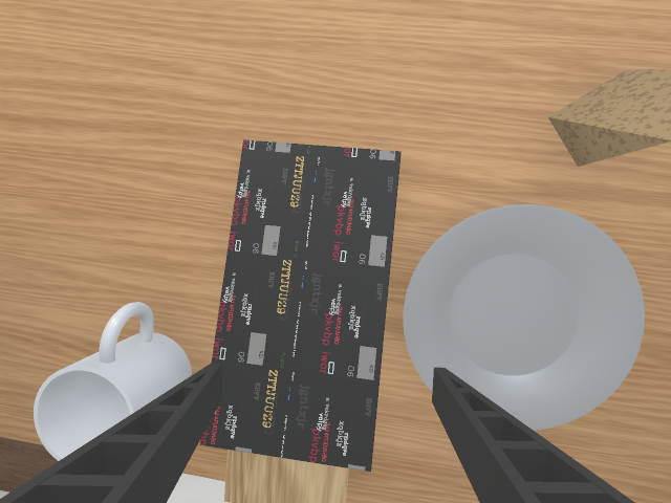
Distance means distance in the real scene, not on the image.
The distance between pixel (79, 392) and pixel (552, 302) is 14.5 inches.
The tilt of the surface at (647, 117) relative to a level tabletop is 64°.
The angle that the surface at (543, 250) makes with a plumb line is 65°.
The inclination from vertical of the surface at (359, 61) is 90°.
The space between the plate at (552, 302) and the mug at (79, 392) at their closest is 7.2 inches.
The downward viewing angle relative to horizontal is 83°.
